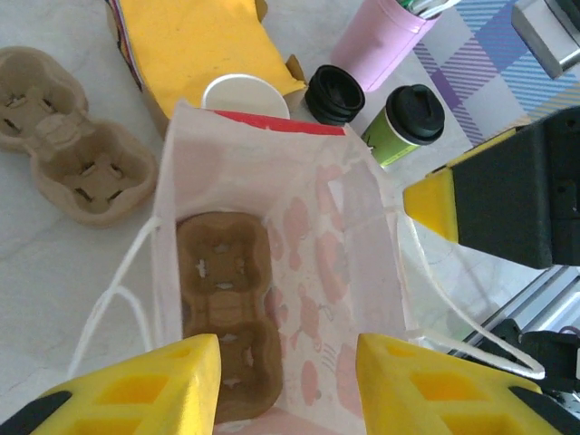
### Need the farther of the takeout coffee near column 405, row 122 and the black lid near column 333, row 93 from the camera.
the black lid

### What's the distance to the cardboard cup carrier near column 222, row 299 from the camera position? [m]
approximately 0.377 m

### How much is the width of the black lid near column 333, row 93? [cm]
approximately 8.8 cm

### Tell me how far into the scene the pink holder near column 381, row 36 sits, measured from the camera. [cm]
approximately 51.4 cm

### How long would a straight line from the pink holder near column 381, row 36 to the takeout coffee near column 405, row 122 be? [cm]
approximately 15.1 cm

